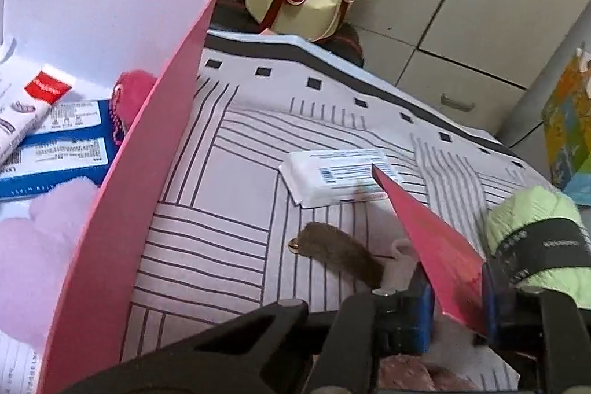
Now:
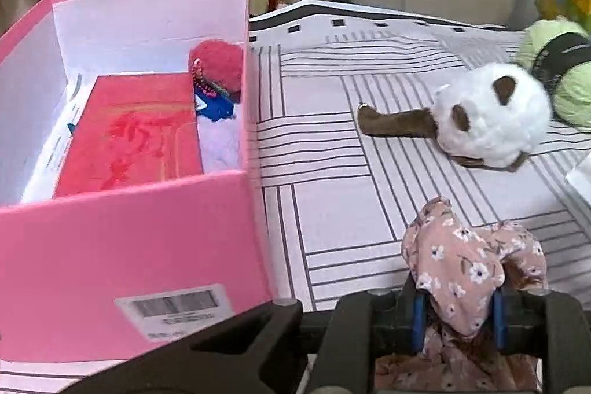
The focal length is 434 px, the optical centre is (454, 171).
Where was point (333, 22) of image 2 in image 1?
[308, 80]
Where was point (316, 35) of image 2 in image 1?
[282, 93]
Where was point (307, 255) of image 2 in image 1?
out of view
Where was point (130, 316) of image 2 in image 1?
out of view
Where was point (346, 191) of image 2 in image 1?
hidden
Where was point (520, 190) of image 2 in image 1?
out of view
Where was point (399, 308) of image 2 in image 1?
on the gripper
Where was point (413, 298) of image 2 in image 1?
on the gripper
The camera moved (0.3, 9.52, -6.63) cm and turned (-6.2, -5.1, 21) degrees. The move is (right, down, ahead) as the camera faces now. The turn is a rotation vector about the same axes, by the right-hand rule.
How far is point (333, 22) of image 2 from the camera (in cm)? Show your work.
Same point in image 1: (308, 80)
Lens distortion: too large to triangulate
Depth ≈ 48.1 cm
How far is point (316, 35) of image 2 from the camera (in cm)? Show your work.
Same point in image 1: (282, 93)
Lens distortion: too large to triangulate
Depth ≈ 45.6 cm
